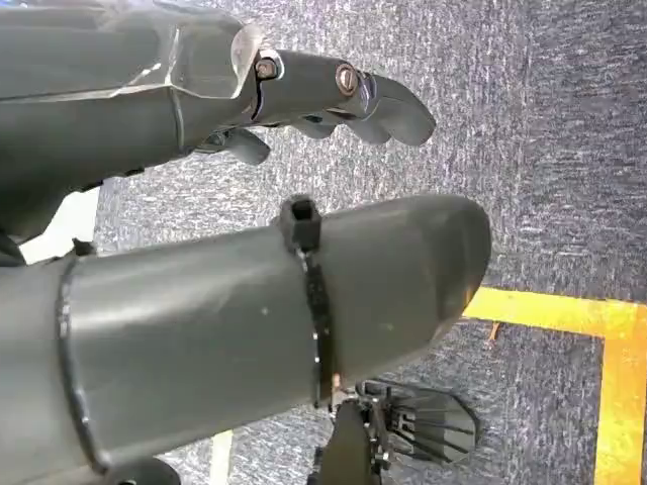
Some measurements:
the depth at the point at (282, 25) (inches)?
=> 35.6
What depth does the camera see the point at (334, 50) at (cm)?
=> 82.9
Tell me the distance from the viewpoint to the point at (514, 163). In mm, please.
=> 630
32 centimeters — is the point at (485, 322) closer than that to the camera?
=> no
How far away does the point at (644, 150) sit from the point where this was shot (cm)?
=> 54.6
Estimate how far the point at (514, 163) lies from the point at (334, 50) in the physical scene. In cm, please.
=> 40.7
